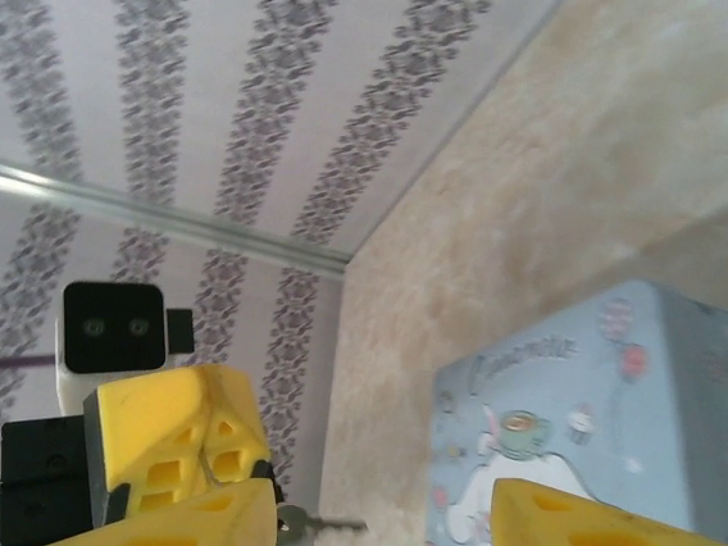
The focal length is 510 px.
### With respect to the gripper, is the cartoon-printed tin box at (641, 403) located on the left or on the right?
right

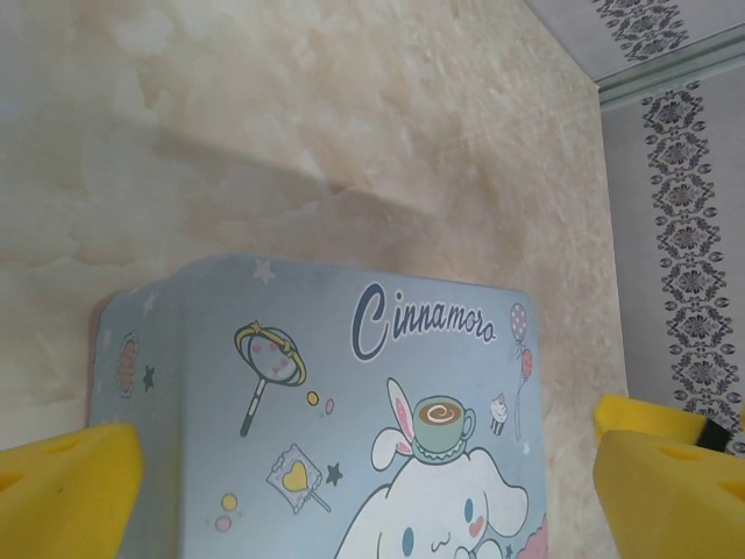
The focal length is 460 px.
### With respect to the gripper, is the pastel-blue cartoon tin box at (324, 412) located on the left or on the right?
left

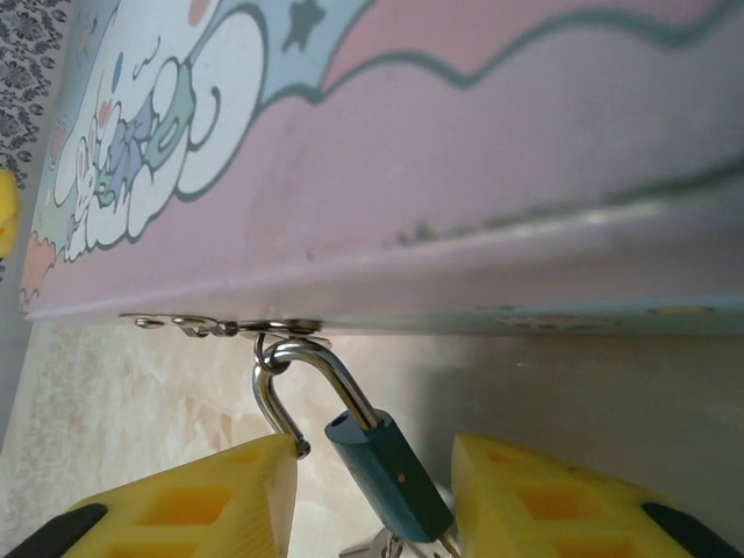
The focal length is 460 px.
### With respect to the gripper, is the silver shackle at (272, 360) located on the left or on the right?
left

